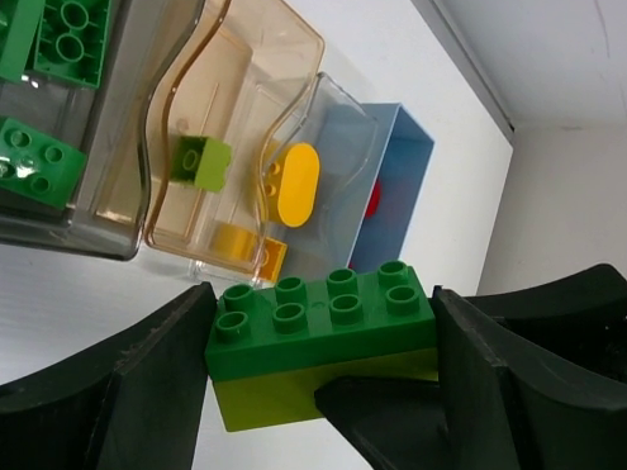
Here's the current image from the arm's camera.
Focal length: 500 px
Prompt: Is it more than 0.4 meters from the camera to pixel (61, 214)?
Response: No

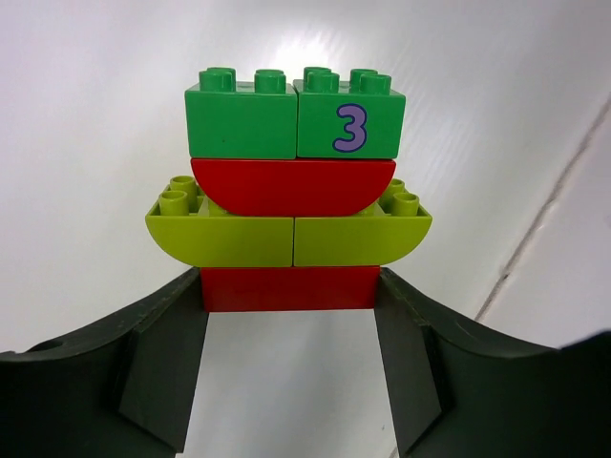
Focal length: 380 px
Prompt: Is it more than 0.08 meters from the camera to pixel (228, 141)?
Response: Yes

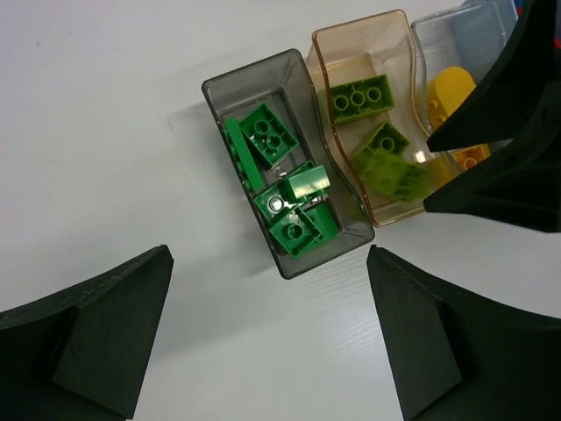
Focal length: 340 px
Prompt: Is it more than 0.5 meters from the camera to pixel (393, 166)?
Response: No

